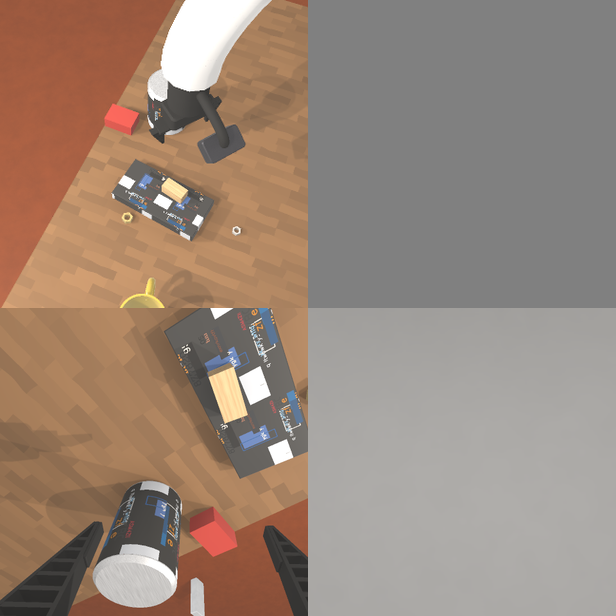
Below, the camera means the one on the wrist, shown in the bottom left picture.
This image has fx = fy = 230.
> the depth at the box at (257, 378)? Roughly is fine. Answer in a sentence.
The box at (257, 378) sits 0.19 m from the camera.
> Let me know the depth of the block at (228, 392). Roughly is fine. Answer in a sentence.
Measured from the camera, the block at (228, 392) is 0.18 m away.
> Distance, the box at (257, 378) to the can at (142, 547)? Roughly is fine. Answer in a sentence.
The distance of the box at (257, 378) from the can at (142, 547) is about 0.17 m.
